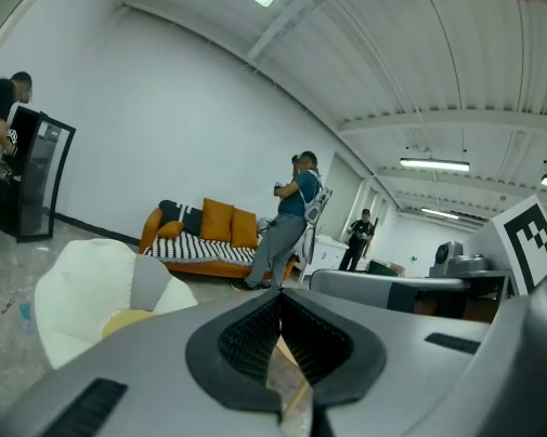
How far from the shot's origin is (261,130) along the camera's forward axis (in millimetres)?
2081

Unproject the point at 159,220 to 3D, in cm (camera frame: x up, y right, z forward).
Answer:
(-3.0, -112.4, 143.5)

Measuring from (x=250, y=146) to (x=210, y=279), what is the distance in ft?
5.72

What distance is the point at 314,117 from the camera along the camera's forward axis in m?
2.46

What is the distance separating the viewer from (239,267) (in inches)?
65.04

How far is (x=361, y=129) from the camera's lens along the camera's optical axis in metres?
2.17

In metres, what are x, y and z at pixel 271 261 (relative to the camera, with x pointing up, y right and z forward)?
(-0.492, -0.026, 1.840)

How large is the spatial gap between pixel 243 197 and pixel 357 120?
2.26 meters

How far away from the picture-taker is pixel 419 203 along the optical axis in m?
3.82

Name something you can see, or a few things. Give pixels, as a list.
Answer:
- beanbag seat [99,290]

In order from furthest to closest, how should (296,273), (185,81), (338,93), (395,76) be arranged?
(296,273) > (338,93) > (185,81) > (395,76)

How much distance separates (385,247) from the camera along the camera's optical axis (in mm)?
5017

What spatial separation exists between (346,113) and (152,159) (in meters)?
2.86

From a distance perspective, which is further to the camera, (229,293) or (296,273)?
(296,273)

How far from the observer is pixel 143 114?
131.9 centimetres

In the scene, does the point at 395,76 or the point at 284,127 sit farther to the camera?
the point at 284,127

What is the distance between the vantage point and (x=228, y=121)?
1833mm

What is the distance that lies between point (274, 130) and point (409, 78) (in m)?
1.87
